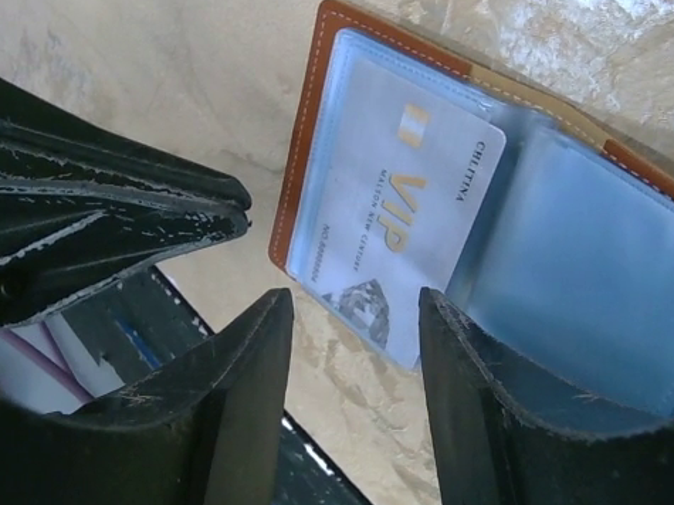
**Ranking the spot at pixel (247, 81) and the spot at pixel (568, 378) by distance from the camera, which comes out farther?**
spot at pixel (247, 81)

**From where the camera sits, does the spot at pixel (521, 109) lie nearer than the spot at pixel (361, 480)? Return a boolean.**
True

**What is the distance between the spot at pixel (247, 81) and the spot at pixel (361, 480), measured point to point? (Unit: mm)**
170

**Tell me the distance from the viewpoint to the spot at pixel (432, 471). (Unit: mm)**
206

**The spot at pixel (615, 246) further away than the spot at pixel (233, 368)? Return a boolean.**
True

